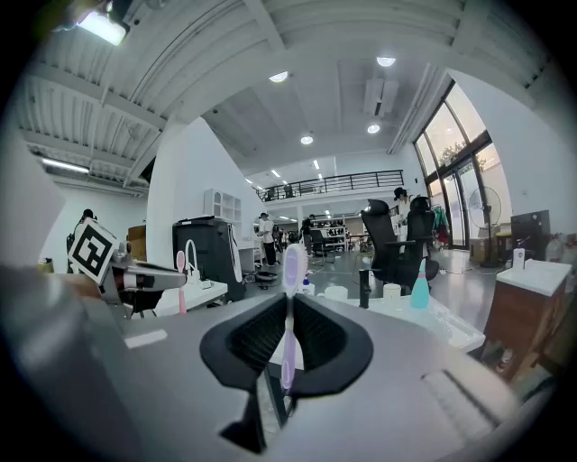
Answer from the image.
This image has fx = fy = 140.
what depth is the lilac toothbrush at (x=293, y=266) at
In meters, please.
Maybe 0.10 meters.
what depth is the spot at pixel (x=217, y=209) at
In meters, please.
Maybe 2.61 meters.
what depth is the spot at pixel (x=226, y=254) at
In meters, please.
Maybe 1.41 meters.
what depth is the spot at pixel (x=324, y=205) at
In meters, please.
Maybe 6.31 meters.
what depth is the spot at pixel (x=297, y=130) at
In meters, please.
Maybe 5.38 meters.
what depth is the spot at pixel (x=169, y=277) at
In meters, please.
Maybe 0.17 meters.
